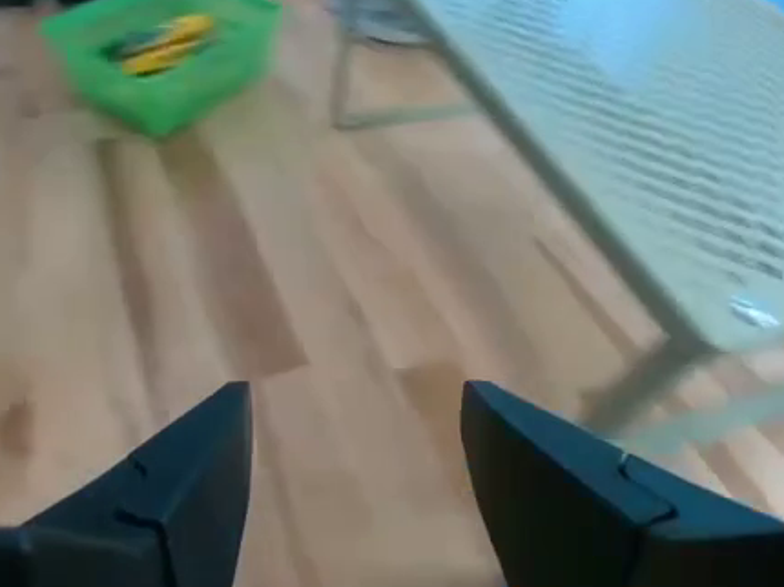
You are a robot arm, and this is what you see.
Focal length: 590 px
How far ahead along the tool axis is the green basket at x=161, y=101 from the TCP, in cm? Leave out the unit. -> 34.1
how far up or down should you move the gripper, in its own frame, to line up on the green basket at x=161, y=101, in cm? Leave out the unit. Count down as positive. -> -4.2
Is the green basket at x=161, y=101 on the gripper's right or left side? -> left
